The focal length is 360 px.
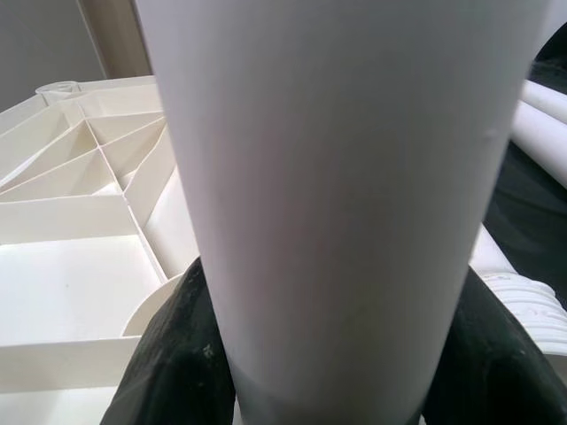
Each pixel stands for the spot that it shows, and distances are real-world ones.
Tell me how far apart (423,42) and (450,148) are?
0.046ft

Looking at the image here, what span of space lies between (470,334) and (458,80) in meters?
0.041

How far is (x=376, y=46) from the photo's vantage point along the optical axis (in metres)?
0.041

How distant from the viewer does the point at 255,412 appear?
0.208 feet

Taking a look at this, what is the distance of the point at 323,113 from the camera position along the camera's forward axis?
0.145 ft

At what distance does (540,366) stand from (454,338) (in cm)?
1.4

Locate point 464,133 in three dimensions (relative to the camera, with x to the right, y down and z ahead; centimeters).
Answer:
(2.3, -1.0, 4.6)

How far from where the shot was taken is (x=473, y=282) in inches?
2.61

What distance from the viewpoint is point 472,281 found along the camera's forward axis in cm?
6.7

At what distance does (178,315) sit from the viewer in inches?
2.44

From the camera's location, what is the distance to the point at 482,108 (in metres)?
0.045

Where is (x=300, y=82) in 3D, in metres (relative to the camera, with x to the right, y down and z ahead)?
(0.002, -0.015, 0.043)

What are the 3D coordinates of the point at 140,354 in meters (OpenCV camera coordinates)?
(-0.024, 0.025, 0.060)

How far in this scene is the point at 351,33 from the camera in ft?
0.131

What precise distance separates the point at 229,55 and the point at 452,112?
28 mm

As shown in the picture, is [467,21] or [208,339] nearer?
[467,21]

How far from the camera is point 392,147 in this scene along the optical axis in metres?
0.046
